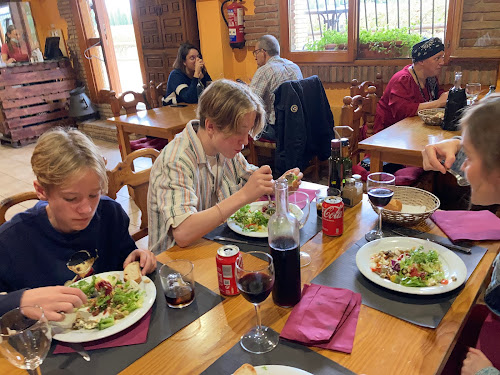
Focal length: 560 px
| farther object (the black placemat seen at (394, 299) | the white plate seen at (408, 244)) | The white plate. |
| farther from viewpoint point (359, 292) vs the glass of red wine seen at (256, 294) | Point (359, 292). |
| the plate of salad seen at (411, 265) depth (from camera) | 1.3 metres. |
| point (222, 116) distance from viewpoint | 1.6 metres. |
